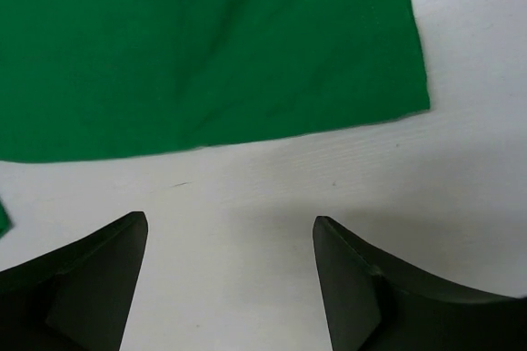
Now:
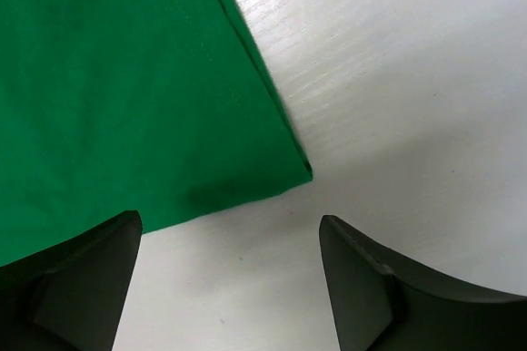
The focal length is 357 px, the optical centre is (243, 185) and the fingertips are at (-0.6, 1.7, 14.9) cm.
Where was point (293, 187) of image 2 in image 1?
[409, 116]
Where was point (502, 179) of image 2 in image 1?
out of view
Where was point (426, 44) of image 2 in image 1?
out of view
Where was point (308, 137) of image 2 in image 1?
[438, 67]
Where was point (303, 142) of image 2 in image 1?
[431, 72]
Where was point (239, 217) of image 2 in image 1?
[345, 141]
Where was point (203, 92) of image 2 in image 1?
[348, 12]
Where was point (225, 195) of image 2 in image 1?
[339, 116]
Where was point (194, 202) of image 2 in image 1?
[307, 119]
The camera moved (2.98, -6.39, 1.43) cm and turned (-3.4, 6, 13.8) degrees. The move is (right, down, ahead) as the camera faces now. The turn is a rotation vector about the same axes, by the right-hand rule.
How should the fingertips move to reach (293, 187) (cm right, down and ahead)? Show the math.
Same point in image 1: (409, 116)
Lens distortion: small
Corrected for the turn = (409, 116) rotated by (3.4, -6, -13.8) degrees = (345, 65)
Disparity in y = 65 - 187 = -122 px
Pixels from centre = 65 - 185 = -120 px
Depth = (focal length × move down - pixels from centre × move ahead) / disparity = (357 × (-6.39) - (-120) × 1.43) / (-122) = (-2281.23 - (-171.6)) / (-122) = -2109.63 / (-122) = 17.3 cm
Right of the camera = (x - centre x) × depth / focal length = (293 - 243) × 17.3 / 357 = 2.4 cm
Down from the camera = (y - centre y) × depth / focal length = (187 - 185) × 17.3 / 357 = 0.1 cm
From the fingertips = (right, down, depth) - fingertips = (2.4, 0.1, 17.3) - (-0.6, 1.7, 14.9) = (3.0, -1.6, 2.4) cm
Between the fingers? no
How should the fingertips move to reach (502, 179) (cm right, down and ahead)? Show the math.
Same point in image 1: out of view, so can't triangulate
Depth by eye ≈ 15.5 cm
Right of the camera ≈ 11.4 cm
Down from the camera ≈ -0.3 cm
From the fingertips = (right, down, depth) - fingertips = (11.4, -0.3, 15.5) - (-0.6, 1.7, 14.9) = (12.0, -2.0, 0.6) cm
Between the fingers? no
